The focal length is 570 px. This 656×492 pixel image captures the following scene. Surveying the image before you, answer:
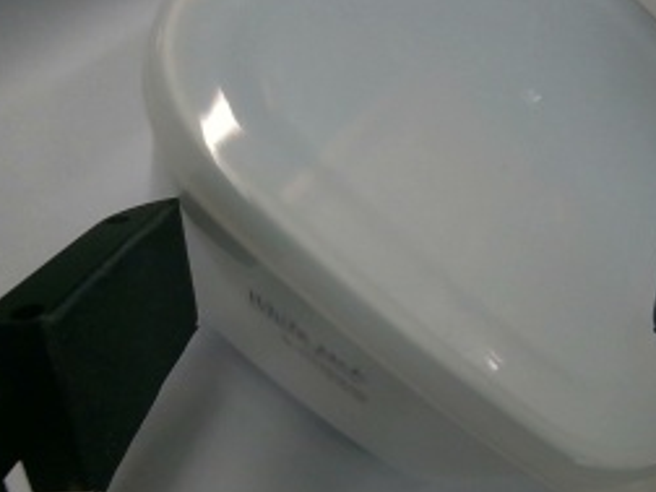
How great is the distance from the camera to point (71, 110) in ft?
0.507

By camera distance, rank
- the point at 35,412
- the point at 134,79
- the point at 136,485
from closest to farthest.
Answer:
the point at 35,412
the point at 136,485
the point at 134,79

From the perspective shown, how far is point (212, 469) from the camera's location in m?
0.124

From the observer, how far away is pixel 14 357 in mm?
69

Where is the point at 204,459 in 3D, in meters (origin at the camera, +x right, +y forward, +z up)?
(-0.026, 0.125, -0.046)

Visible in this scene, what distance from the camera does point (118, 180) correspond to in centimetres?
14.9

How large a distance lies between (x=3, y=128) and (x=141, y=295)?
0.087 m

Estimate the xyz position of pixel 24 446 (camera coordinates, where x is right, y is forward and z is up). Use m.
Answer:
(-0.037, 0.073, -0.024)

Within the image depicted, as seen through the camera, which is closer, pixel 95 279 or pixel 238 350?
pixel 95 279

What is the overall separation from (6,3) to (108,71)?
1.27 inches

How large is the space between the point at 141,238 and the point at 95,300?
0.014m

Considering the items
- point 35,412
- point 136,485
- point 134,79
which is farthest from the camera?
point 134,79

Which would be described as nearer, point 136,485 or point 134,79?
point 136,485

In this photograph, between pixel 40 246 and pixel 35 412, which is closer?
pixel 35 412

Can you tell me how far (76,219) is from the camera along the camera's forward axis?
5.57 inches

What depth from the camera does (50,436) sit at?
72 mm

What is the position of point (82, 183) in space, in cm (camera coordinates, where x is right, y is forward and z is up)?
(-6.0, 14.6, 1.5)

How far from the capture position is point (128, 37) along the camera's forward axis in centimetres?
17.1

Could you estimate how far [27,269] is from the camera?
133 millimetres

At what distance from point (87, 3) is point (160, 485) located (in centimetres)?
13.5

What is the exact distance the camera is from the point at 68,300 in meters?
0.071
